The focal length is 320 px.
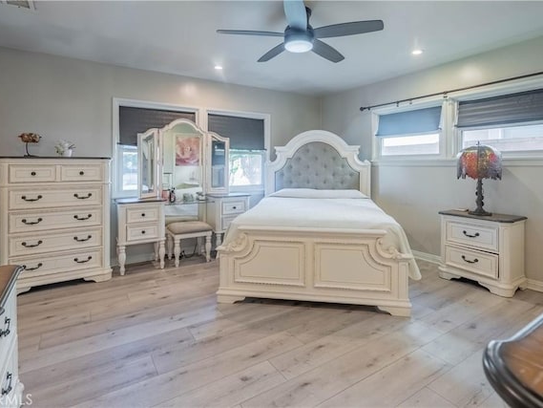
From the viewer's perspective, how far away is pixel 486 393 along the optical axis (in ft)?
5.57

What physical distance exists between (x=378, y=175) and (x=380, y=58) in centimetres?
168

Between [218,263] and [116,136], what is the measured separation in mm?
2074

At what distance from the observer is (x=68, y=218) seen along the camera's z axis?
134 inches

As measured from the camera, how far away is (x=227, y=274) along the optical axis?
2.96m

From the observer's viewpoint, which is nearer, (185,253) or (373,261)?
(373,261)

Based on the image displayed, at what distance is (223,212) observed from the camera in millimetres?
4505

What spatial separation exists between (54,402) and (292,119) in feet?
15.7

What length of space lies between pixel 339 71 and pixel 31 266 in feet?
13.8

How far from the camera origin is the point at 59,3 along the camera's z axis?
2616 millimetres

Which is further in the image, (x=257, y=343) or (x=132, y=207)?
(x=132, y=207)

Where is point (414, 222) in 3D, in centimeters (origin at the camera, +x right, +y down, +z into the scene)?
(198, 25, 433)

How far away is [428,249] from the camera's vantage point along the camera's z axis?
4187 mm

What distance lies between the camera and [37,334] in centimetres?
241

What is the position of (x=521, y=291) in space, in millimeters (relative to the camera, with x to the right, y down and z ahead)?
(2523, 886, 3120)

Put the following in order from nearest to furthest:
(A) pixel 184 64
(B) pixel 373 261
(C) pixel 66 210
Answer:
(B) pixel 373 261, (C) pixel 66 210, (A) pixel 184 64

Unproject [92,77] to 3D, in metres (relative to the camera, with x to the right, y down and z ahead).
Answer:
(-2.16, -1.52, 3.94)

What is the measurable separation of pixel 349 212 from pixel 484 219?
54.8 inches

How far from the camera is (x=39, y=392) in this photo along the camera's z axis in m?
1.78

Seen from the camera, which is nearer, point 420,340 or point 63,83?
point 420,340

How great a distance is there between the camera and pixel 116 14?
279 cm

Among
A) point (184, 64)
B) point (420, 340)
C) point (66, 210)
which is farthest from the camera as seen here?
point (184, 64)

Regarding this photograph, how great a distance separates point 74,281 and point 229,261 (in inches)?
75.0
